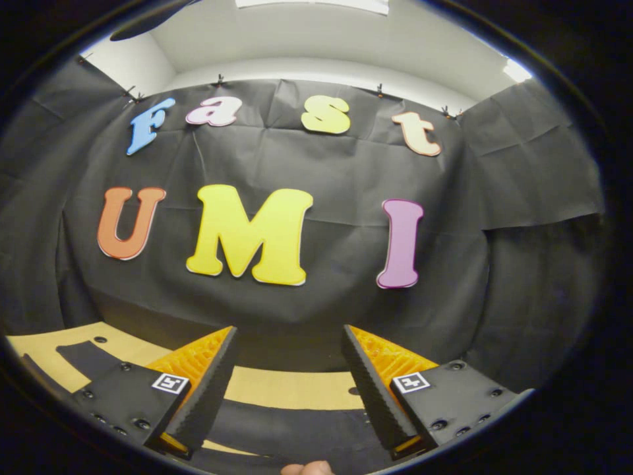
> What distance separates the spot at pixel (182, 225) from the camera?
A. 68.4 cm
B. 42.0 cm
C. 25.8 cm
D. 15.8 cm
A
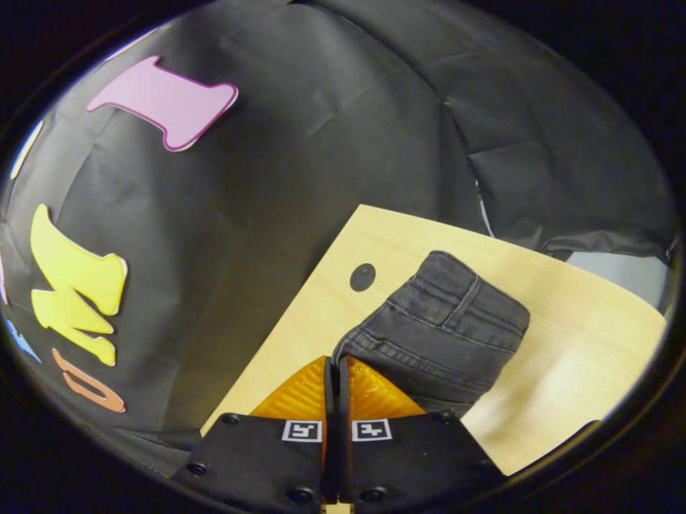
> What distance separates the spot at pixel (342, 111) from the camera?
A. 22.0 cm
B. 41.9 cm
B
